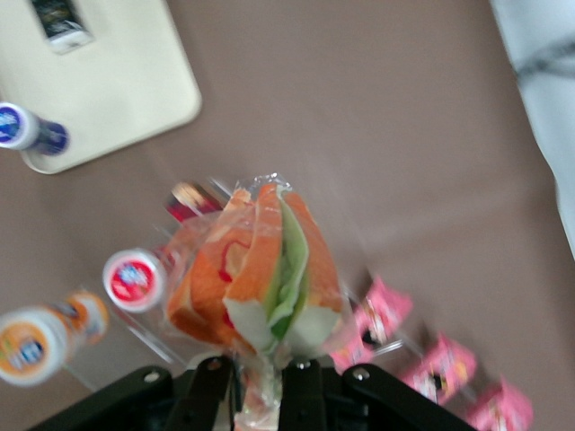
1. What's the camera depth reading for the sandwich at (260,279)?
4.4 in.
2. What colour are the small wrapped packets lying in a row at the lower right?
Pink
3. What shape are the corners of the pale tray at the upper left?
The tray's corners are rounded.
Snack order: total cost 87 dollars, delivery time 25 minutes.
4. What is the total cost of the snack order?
87 dollars
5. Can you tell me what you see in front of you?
A black gripper is at a plastic-wrapped item that looks like a sandwich, with small bottles, pink packets and a pale tray around it on a brownish surface.
